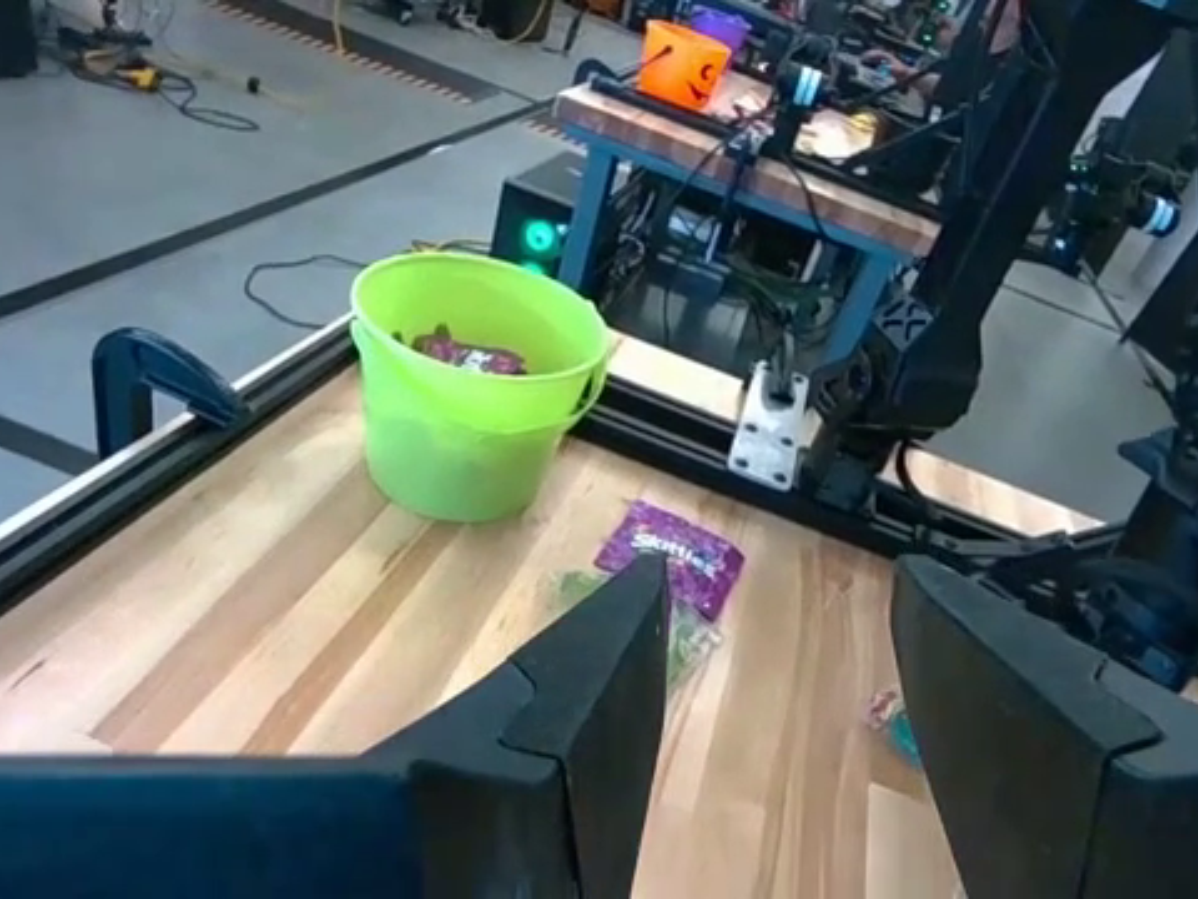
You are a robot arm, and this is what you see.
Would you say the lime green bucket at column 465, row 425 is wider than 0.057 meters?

yes

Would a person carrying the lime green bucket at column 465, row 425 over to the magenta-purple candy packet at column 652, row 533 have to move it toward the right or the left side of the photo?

right

